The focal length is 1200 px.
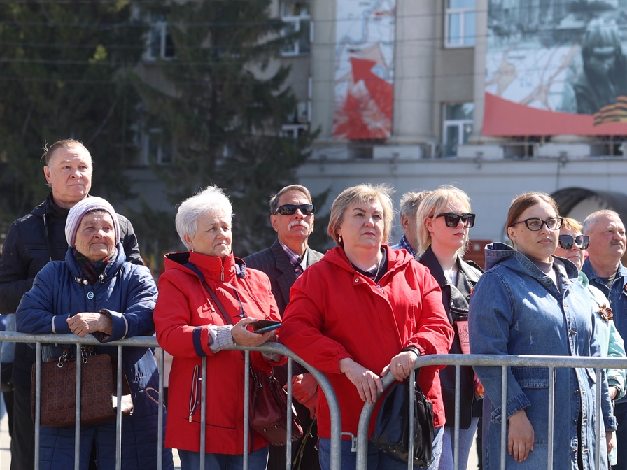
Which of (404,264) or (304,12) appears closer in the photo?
(404,264)

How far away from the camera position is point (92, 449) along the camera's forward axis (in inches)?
228

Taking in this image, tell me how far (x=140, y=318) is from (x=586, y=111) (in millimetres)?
28264

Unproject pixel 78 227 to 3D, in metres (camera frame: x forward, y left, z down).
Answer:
(5.79, 1.12, -0.04)

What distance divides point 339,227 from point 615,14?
92.6ft

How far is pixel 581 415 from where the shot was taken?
5092 mm

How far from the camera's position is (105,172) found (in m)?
38.4

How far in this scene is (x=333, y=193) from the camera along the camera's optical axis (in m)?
36.7

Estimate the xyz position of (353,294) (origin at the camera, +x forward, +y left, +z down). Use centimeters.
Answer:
(523, -17, 26)

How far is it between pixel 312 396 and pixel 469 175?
29.6 meters

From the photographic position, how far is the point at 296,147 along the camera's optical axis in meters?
35.8

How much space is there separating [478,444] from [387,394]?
3.94m

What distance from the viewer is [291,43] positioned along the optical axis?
3689 cm

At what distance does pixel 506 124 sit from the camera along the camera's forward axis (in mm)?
33692

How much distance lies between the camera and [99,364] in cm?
569

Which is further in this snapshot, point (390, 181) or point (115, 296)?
point (390, 181)

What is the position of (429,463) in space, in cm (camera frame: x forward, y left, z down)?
(517, -50, 99)

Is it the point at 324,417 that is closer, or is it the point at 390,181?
the point at 324,417

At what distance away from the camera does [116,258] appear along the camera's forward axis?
591cm

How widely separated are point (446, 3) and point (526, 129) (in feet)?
16.5

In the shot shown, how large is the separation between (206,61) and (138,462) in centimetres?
3150
